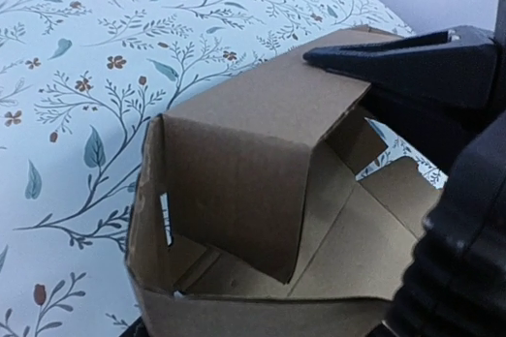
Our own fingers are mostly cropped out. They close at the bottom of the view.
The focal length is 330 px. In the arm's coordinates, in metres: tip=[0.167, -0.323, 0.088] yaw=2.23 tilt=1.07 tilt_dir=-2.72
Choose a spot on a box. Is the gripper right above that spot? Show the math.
Box: pixel (286, 260)
Going straight down, the gripper lands at: (258, 336)
Offset right in the picture ≈ -0.002 m
Offset up in the picture ≈ 0.018 m
Picture right, in the arm's axes = (cos(yaw), sin(yaw)) = (cos(2.23), sin(2.23)) = (-0.612, 0.790)
Picture up, in the arm's axes = (-sin(yaw), cos(yaw)) = (-0.790, -0.612)
Move = offset right × picture right + offset up × picture up = -0.002 × (-0.612, 0.790) + 0.018 × (-0.790, -0.612) = (-0.013, -0.013) m
Goal = tip + move = (0.167, -0.323) + (-0.013, -0.013) = (0.154, -0.336) m
Distance to move = √((-0.013)² + (-0.013)²) = 0.018 m
Lined up (within 0.02 m)? 0.018 < 0.02, so yes
